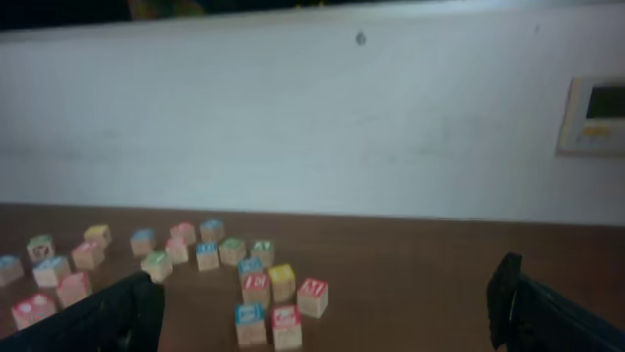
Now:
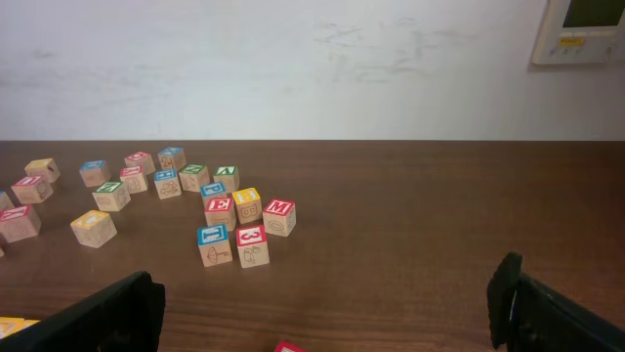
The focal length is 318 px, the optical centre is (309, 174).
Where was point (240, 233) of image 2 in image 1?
[275, 313]
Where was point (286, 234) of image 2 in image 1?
[318, 315]
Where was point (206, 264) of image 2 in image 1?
[241, 343]
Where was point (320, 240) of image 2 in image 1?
[352, 324]
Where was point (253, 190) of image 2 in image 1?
[287, 267]
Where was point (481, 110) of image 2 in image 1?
[510, 192]
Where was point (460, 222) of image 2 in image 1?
hidden
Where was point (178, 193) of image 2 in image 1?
[216, 265]
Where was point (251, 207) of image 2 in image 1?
[285, 285]
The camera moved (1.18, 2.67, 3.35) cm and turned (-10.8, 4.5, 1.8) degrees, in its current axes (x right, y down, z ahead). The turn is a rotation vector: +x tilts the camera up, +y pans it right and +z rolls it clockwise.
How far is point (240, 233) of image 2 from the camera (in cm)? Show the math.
In image 1: (275, 313)
Lens distortion: small
Corrected for the turn = (275, 313) rotated by (10.8, -4.5, -1.8) degrees = (256, 249)
Disparity in x = 256 - 240 = 16 px
Pixels from centre = 256 - 309 = -53 px
Depth = (focal length * move right - pixels from centre * move ahead) / disparity = (318 * 1.18 - (-53) * 3.35) / 16 = (375.24 - (-177.55)) / 16 = 552.79 / 16 = 34.5 cm
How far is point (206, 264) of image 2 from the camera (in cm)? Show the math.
In image 1: (241, 343)
Lens distortion: small
Corrected for the turn = (241, 343) rotated by (10.8, -4.5, -1.8) degrees = (225, 277)
Disparity in x = 225 - 206 = 19 px
Pixels from centre = 225 - 309 = -84 px
Depth = (focal length * move right - pixels from centre * move ahead) / disparity = (318 * 1.18 - (-84) * 3.35) / 19 = (375.24 - (-281.4)) / 19 = 656.64 / 19 = 34.6 cm
